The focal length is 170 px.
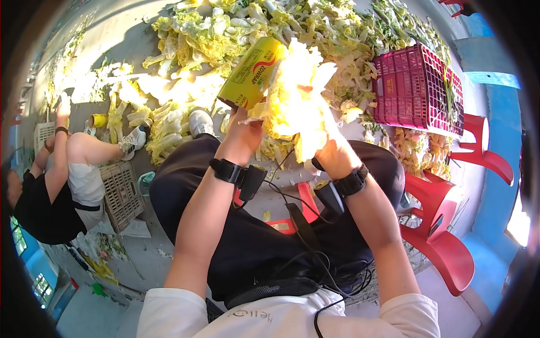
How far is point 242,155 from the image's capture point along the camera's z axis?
322 millimetres

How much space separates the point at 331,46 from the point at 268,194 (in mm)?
861

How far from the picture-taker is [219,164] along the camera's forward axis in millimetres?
303

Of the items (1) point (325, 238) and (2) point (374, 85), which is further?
(2) point (374, 85)

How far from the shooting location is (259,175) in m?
0.317

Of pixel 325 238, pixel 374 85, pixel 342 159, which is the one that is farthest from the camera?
pixel 374 85

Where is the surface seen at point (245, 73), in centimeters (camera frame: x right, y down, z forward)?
(-4.7, -19.2, 28.7)

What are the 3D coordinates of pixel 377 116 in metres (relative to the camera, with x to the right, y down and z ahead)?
(0.596, -0.318, 0.788)

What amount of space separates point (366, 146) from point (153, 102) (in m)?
1.051

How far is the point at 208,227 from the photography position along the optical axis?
287 millimetres

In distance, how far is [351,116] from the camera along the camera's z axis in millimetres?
799

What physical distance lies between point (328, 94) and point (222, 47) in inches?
22.67

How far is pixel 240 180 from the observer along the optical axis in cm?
31.8

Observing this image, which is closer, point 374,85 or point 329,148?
point 329,148

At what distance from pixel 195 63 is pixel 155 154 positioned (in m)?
0.508

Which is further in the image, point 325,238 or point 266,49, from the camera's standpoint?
point 325,238

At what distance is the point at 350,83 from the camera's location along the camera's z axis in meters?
0.770

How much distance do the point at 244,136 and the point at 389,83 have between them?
0.823m

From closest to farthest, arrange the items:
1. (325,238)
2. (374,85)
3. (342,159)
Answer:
(342,159) → (325,238) → (374,85)

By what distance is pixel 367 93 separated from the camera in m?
0.779

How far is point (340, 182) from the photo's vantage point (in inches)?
11.40

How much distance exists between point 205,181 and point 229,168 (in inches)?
2.15

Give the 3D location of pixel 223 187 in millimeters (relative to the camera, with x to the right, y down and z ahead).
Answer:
(-83, 25, 305)
